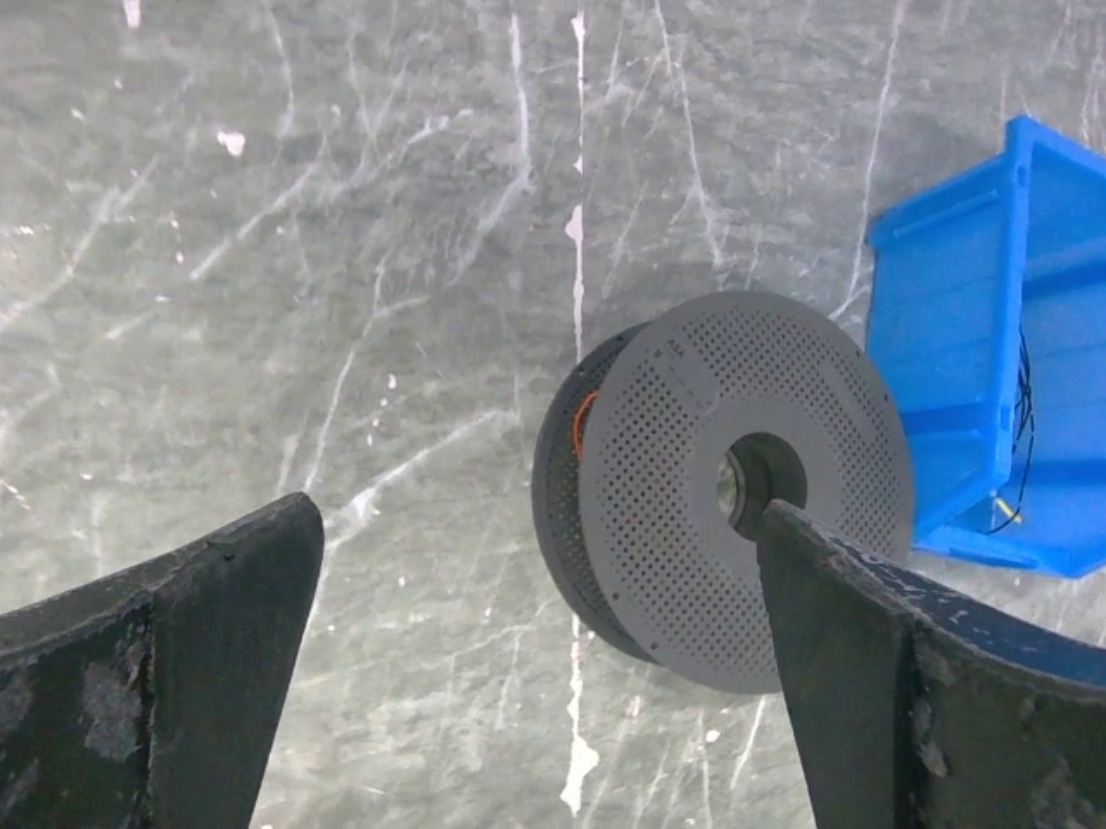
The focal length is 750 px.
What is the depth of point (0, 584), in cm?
30.3
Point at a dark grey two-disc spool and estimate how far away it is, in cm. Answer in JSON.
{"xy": [740, 384], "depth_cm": 37.1}
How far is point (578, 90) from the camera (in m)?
0.428
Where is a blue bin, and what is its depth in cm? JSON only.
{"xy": [1004, 242], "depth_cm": 39.1}
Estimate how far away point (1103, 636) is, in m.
0.556
